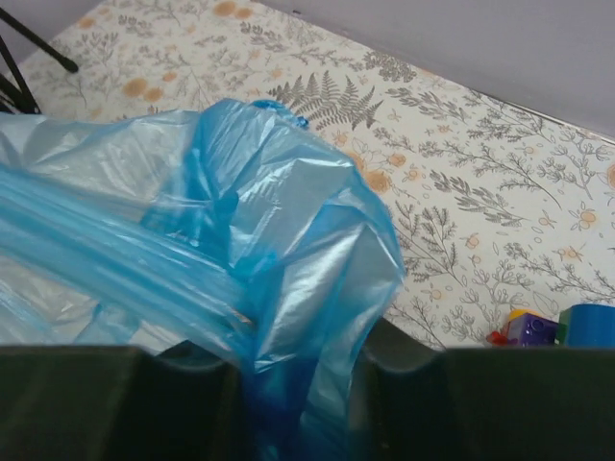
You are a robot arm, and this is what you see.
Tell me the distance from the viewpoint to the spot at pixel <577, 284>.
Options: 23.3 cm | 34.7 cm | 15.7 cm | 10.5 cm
34.7 cm
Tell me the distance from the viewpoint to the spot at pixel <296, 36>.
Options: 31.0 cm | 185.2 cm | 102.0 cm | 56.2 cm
56.2 cm
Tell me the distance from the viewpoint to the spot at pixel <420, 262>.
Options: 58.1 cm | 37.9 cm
37.9 cm
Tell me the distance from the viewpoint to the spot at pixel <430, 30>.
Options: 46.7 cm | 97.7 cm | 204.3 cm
46.7 cm
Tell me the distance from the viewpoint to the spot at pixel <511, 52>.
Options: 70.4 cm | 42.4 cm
42.4 cm
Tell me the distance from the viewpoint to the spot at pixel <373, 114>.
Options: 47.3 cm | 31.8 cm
47.3 cm
